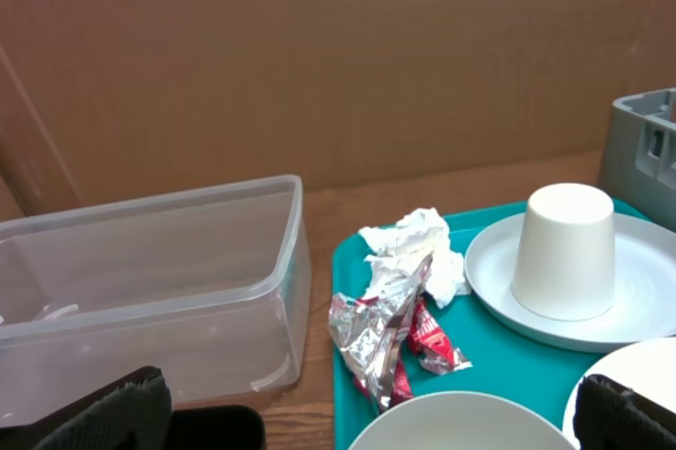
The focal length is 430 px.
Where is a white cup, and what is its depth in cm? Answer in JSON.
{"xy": [564, 277], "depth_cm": 30.5}
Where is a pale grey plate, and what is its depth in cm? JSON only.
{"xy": [667, 277], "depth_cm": 34.7}
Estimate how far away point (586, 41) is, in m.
0.535
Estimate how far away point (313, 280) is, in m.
0.428
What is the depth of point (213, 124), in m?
0.591
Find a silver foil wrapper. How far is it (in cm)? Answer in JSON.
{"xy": [370, 322], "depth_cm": 29.2}
